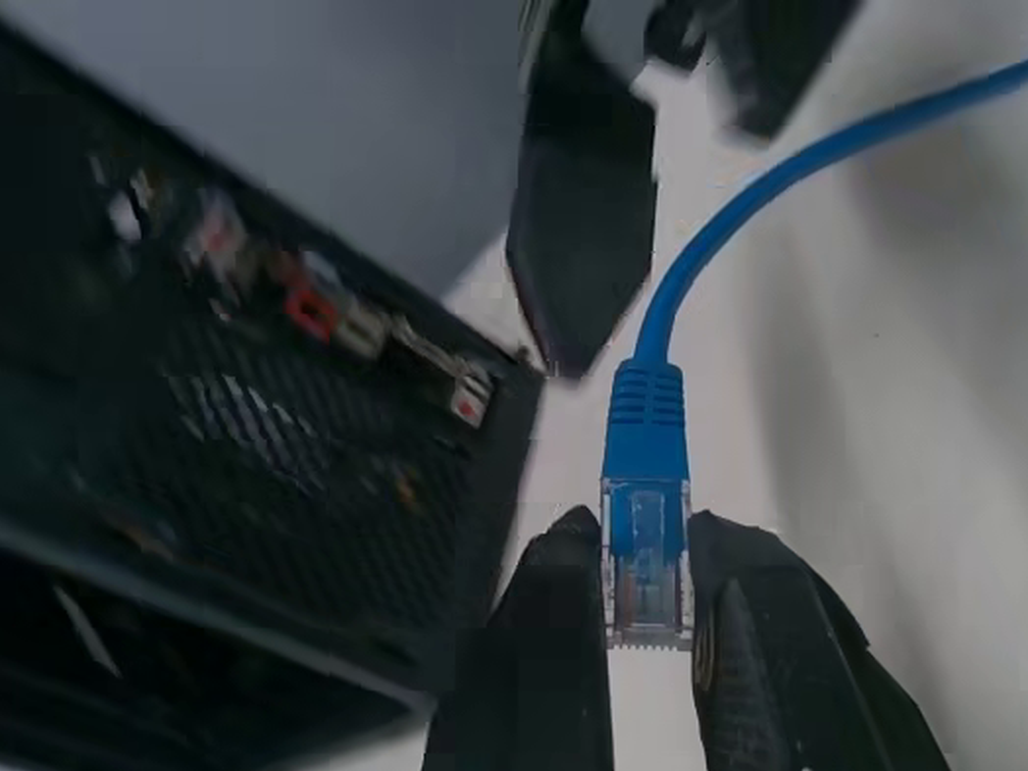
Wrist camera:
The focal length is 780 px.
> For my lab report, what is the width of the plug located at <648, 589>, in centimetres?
1.1
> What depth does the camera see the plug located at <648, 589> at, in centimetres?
9.3
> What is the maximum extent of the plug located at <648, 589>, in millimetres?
37
